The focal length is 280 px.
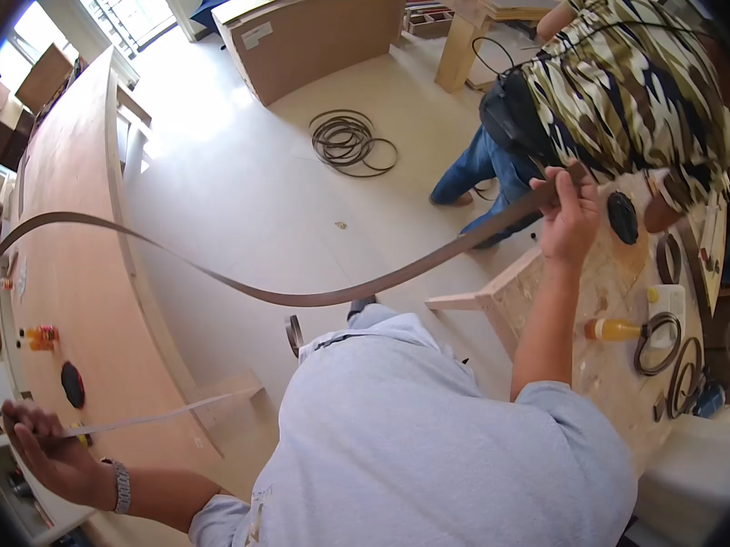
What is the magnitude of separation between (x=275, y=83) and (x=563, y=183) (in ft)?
5.40

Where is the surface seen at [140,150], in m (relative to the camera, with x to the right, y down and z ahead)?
(-1.788, -0.979, 1.537)

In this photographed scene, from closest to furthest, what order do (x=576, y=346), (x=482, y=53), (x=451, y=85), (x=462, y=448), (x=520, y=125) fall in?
(x=462, y=448)
(x=520, y=125)
(x=576, y=346)
(x=482, y=53)
(x=451, y=85)

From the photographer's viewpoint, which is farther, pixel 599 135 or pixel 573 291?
pixel 599 135

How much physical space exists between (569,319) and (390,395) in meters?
0.26

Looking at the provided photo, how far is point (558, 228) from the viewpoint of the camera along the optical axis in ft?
0.90

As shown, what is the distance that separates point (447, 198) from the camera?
1230mm

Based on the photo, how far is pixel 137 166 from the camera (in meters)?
1.55

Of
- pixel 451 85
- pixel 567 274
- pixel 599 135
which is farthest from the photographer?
pixel 451 85

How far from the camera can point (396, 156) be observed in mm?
1441

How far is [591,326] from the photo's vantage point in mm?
531

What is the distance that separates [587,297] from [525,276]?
0.768ft

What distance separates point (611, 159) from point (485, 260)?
1.01 metres

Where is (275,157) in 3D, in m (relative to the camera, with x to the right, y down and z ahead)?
(-0.493, -0.639, 1.402)

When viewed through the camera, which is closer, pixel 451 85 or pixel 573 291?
pixel 573 291

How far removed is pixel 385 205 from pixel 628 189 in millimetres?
1118

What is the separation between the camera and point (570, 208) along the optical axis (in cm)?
25.9

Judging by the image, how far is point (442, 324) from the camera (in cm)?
136.2

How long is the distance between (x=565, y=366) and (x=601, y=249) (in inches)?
20.22

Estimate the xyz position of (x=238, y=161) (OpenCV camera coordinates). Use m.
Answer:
(-0.732, -0.646, 1.415)

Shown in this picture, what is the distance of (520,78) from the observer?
1.536 feet

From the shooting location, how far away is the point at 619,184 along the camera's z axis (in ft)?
2.03
